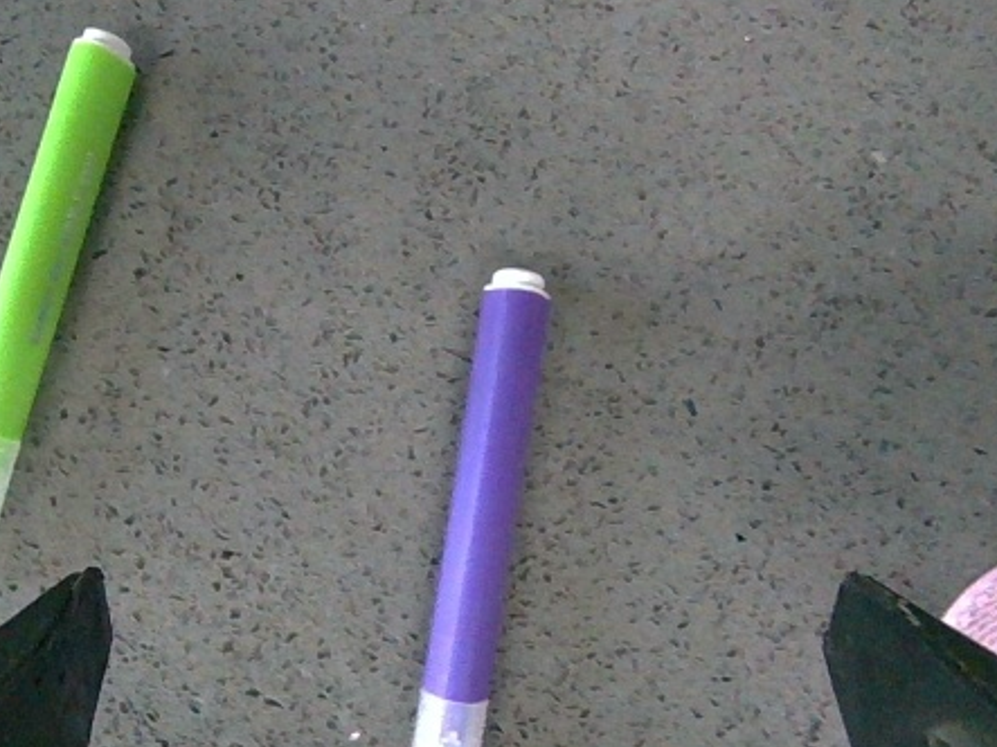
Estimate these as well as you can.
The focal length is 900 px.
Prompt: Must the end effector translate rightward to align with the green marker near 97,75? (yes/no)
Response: no

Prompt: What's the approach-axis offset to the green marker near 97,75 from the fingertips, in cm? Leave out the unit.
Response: 13.9

